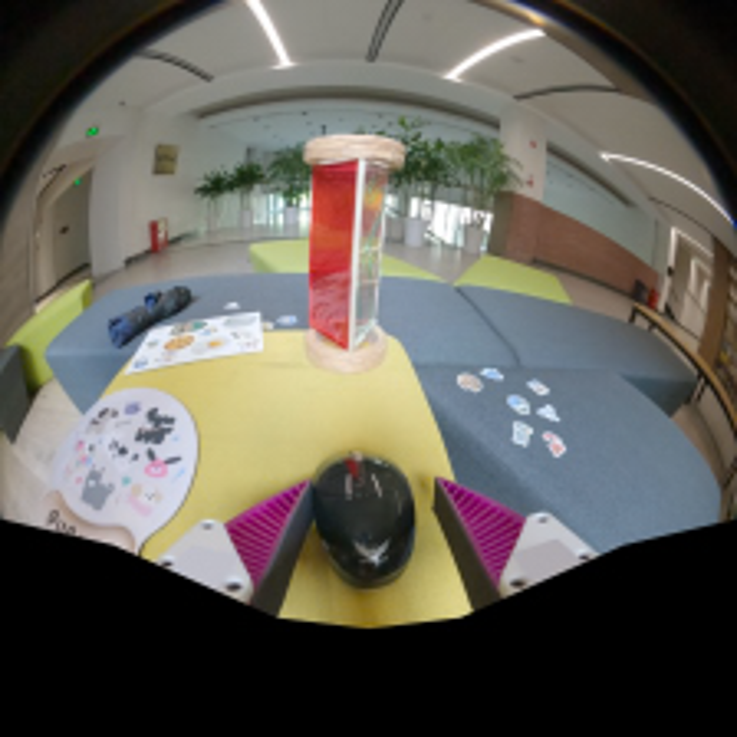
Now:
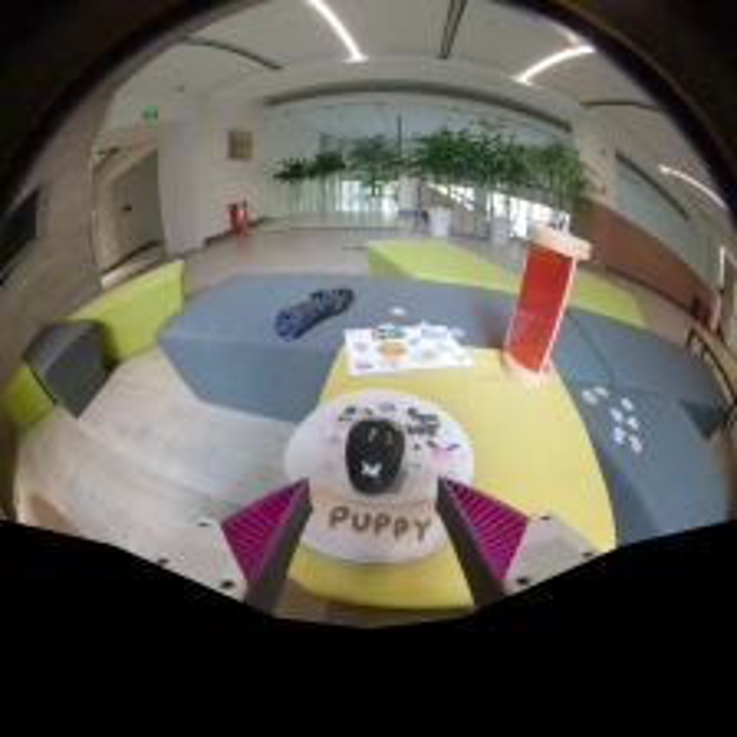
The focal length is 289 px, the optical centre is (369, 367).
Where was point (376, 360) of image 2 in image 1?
[155, 356]
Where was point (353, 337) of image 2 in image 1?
[154, 335]
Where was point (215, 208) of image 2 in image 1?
[136, 227]
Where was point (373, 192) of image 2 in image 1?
[290, 202]
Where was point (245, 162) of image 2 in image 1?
[168, 178]
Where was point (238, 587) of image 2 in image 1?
on the gripper
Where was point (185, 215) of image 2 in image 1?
[109, 235]
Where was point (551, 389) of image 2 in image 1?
[380, 374]
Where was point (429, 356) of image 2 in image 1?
[212, 346]
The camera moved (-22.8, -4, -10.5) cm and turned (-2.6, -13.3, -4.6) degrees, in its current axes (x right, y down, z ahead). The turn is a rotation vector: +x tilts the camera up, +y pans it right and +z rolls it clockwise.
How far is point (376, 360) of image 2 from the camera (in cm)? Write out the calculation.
In image 1: (155, 356)
Lens distortion: too large to triangulate
Estimated depth ≈ 48.8 cm
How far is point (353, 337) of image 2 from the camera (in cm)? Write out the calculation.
In image 1: (154, 335)
Lens distortion: too large to triangulate
Estimated depth ≈ 55.2 cm
